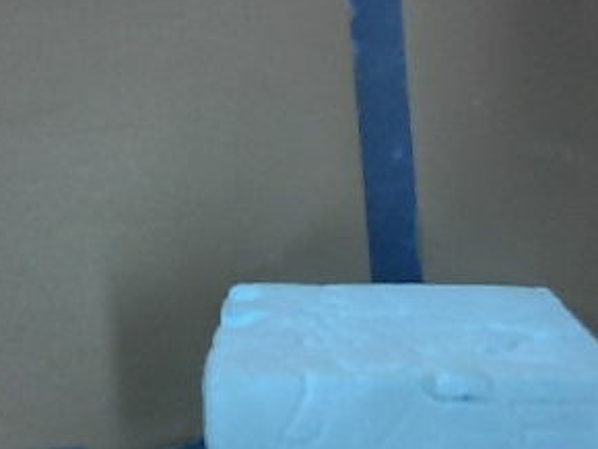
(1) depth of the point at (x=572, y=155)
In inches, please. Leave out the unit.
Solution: 7.2
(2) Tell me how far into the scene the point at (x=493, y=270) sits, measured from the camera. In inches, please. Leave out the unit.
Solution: 7.3
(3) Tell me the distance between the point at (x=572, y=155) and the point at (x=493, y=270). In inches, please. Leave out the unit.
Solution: 1.1
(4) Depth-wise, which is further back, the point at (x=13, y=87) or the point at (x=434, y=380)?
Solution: point at (x=13, y=87)
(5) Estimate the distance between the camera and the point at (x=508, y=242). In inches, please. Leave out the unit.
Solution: 7.3
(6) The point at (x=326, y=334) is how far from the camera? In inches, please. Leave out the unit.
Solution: 5.8
